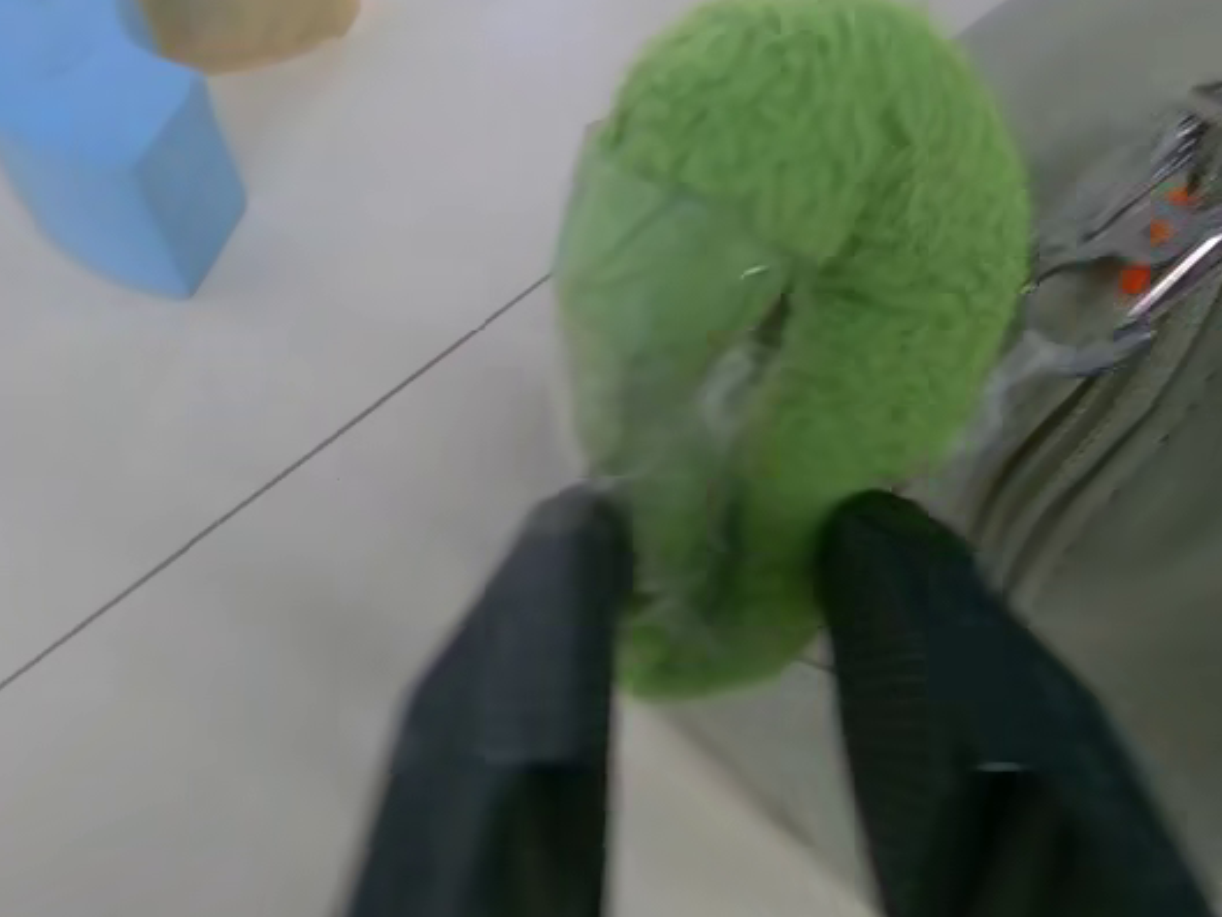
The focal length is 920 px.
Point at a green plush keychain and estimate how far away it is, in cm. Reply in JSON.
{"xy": [795, 255], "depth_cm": 7.9}
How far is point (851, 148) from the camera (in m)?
0.08
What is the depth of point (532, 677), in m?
0.07
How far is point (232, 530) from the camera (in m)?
0.23
